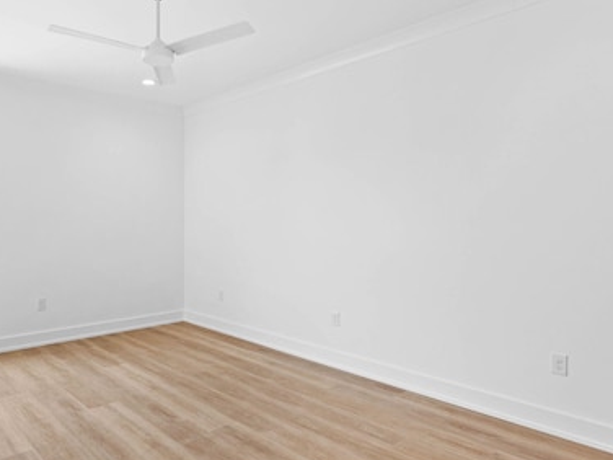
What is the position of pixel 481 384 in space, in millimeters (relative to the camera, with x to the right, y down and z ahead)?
(1176, 1075, 3464)

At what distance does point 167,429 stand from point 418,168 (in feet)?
8.66

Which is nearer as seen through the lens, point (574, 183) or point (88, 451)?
point (88, 451)

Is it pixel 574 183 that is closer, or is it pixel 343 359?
pixel 574 183

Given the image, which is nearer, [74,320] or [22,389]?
[22,389]

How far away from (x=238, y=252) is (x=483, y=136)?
8.97ft

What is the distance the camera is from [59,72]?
4178mm

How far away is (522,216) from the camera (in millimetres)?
3297

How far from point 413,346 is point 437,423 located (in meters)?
0.69

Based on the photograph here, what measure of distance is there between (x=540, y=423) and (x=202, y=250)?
3.72 m

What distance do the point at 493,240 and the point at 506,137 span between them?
0.69 metres

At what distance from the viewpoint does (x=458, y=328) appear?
357 centimetres

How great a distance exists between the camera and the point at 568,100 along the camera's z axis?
313 centimetres

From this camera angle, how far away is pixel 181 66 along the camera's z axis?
419 centimetres

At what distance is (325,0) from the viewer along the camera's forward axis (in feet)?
10.4

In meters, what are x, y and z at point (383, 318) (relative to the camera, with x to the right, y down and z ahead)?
(0.60, 0.73, 3.95)

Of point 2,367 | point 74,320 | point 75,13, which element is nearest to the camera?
point 75,13

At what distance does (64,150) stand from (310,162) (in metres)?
2.68

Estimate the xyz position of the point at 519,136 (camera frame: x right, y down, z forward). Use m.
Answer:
(1.35, -0.62, 3.30)

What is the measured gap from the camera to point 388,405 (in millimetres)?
3443

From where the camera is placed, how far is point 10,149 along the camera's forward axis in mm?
4185

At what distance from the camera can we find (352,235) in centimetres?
414

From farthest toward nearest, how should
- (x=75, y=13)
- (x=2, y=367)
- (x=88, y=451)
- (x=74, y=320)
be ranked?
1. (x=74, y=320)
2. (x=2, y=367)
3. (x=75, y=13)
4. (x=88, y=451)
